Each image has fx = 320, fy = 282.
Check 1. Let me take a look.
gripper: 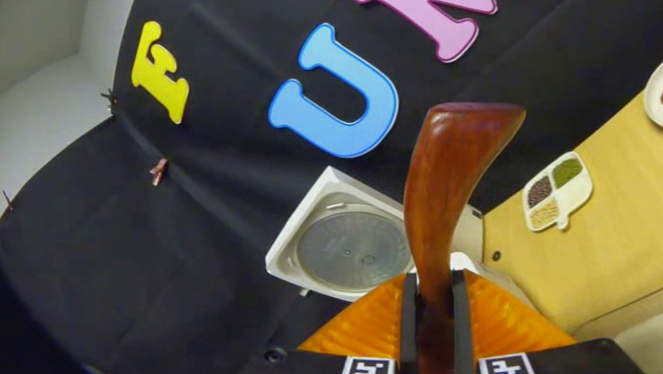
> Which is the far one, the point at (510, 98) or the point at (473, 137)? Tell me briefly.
The point at (510, 98) is the more distant one.
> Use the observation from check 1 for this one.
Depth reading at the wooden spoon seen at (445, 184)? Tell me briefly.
The depth is 9.4 centimetres.
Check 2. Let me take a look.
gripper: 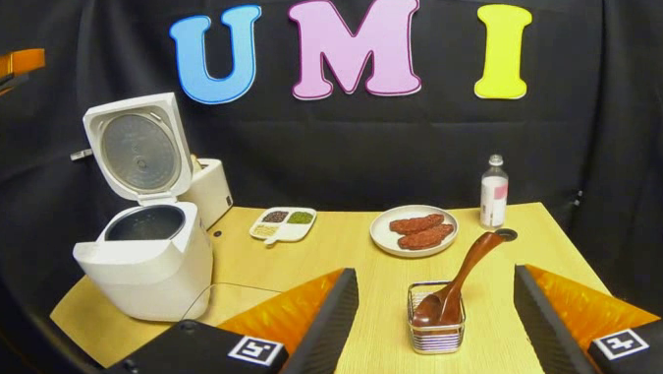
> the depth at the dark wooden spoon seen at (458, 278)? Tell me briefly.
That's 39.0 centimetres.
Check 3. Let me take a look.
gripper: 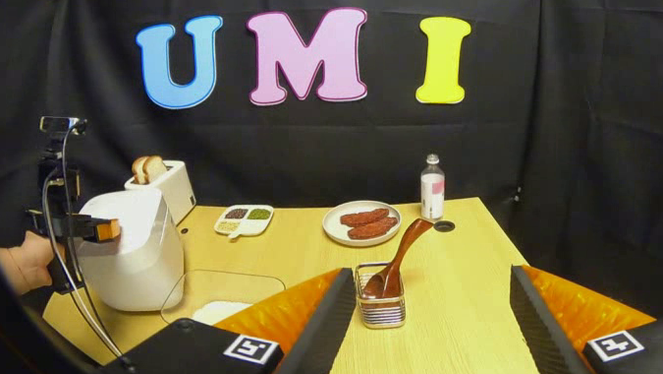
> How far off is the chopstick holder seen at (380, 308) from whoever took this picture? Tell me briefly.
Looks like 46.4 centimetres.
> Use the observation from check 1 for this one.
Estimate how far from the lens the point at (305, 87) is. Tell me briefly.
Around 76.6 centimetres.
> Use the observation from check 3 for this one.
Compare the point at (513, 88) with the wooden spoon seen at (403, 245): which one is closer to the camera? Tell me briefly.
The wooden spoon seen at (403, 245) is closest.
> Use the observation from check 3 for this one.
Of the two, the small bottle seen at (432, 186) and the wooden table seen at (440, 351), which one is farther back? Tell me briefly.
The small bottle.
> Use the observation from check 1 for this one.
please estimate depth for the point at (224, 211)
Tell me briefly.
It's about 102.5 centimetres away.
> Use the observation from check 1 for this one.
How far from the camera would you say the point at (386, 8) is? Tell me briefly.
About 56.4 centimetres from the camera.
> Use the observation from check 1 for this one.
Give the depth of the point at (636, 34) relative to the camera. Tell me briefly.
I'd estimate 34.2 centimetres.
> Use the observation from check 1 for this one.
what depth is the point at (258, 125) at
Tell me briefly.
Its depth is about 87.0 centimetres.
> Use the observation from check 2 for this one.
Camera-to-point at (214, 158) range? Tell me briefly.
I'd estimate 100.6 centimetres.
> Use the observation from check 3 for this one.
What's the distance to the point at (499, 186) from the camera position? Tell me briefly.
Maybe 99.6 centimetres.
